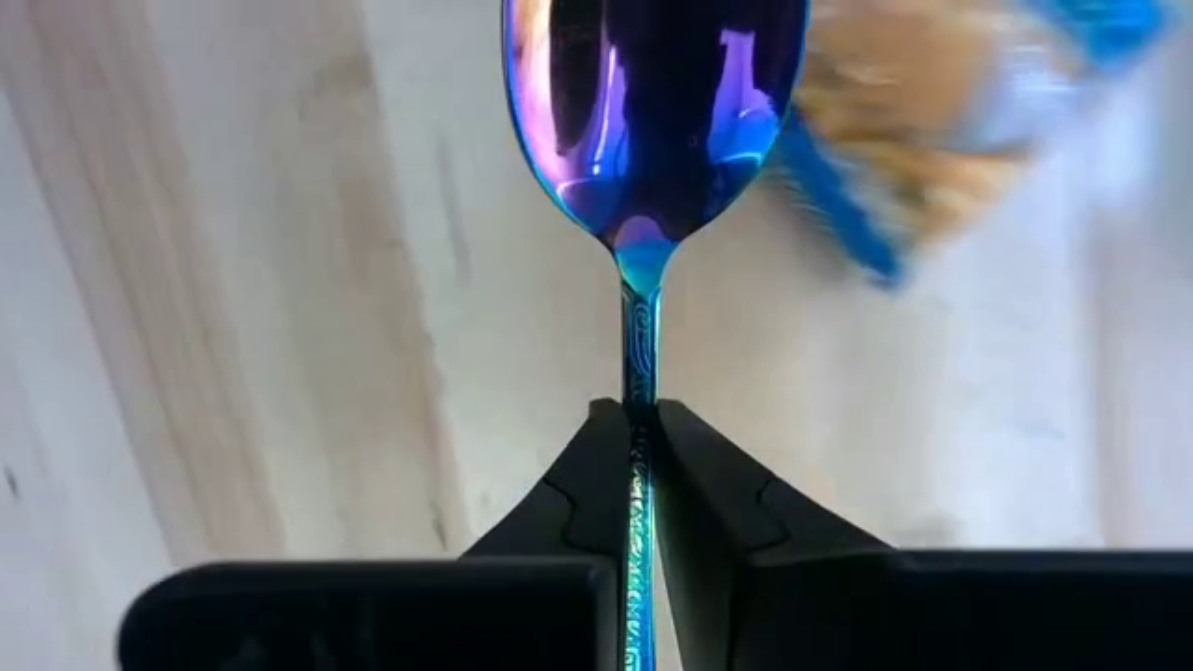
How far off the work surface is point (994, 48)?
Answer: 33 millimeters
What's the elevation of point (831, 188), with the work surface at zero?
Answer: 19 millimeters
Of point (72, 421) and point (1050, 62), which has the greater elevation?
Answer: point (1050, 62)
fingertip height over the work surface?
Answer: 47 millimeters
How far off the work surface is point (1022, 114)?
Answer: 31 millimeters
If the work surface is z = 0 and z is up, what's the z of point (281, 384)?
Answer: 0 millimeters
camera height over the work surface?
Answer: 150 millimeters
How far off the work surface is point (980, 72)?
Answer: 32 millimeters
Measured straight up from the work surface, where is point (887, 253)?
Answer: 22 millimeters
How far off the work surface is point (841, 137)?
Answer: 23 millimeters
